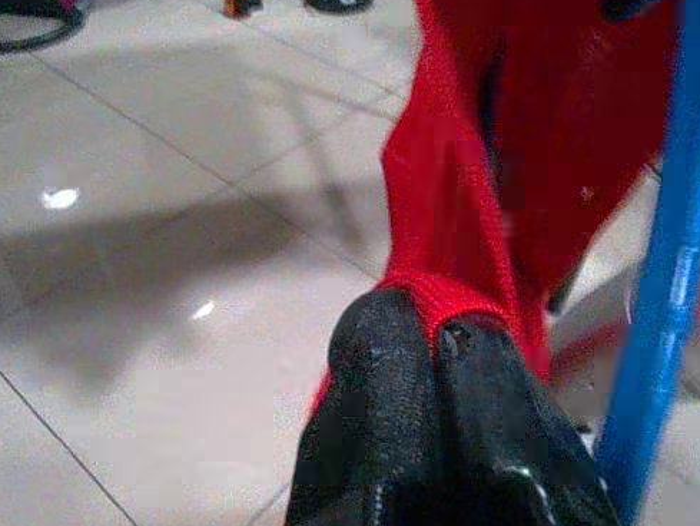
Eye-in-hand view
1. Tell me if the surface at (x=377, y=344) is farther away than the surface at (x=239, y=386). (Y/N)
N
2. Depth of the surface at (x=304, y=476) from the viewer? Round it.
about 0.06 m
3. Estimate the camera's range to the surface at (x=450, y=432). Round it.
about 0.06 m
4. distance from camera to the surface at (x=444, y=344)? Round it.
about 0.07 m
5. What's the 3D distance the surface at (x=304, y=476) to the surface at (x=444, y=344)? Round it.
about 0.02 m
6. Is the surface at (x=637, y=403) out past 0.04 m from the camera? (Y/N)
Y
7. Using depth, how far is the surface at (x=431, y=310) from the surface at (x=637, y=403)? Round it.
about 0.03 m
